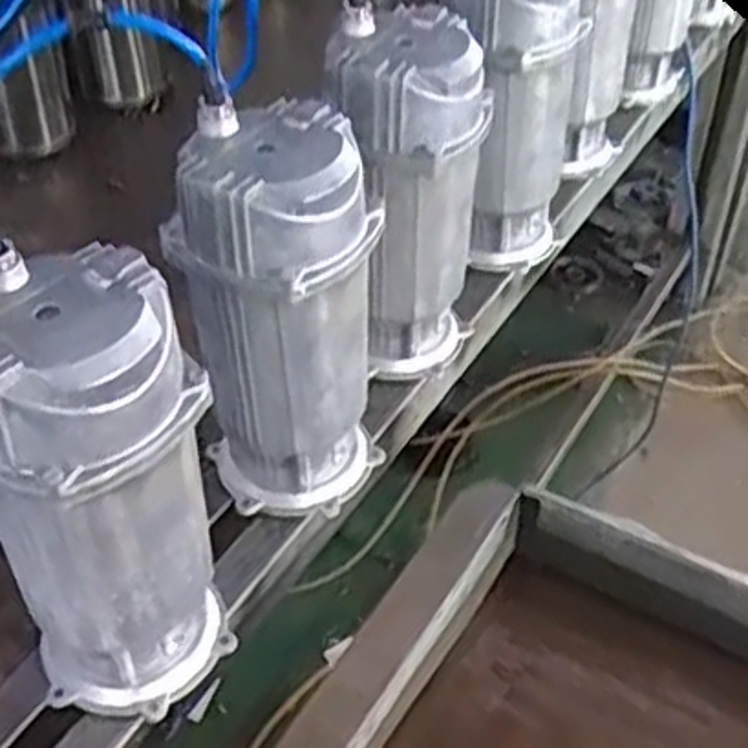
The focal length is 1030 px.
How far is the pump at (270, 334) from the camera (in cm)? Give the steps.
Endpoints: (281, 98), (281, 516)
Physical span ≈ 30.6 cm
Span in pixels = 516 - 98 = 418 px
Distance from the camera = focal length × physical span / span in pixels = 1030 × 30.6 / 418 = 75.4 cm
